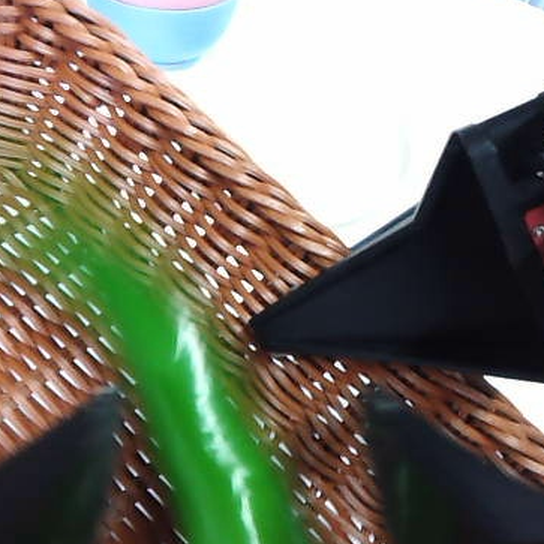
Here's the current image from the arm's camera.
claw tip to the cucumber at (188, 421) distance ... 10.6 centimetres
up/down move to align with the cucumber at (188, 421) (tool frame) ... 5.9 centimetres down
